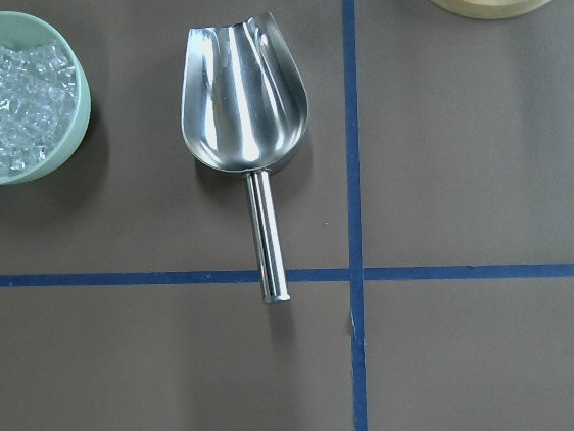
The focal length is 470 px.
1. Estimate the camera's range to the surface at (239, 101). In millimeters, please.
Close to 369 millimeters.
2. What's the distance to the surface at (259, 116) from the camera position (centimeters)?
Depth: 36.5 centimeters.
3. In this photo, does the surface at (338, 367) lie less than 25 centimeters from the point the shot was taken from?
No
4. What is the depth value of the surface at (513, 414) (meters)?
It's 0.348 meters away.
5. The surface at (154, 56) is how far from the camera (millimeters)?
I'd say 406 millimeters.
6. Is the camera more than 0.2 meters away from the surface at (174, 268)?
Yes
